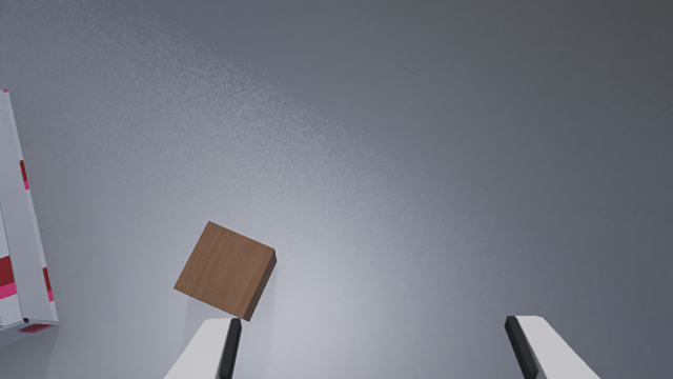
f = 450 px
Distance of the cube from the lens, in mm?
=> 197 mm.
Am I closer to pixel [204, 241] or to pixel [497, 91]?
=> Pixel [204, 241].
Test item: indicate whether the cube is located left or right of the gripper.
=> Left.
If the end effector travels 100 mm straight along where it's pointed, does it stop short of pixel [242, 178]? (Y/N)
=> Y.
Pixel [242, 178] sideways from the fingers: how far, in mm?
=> 59 mm to the left.
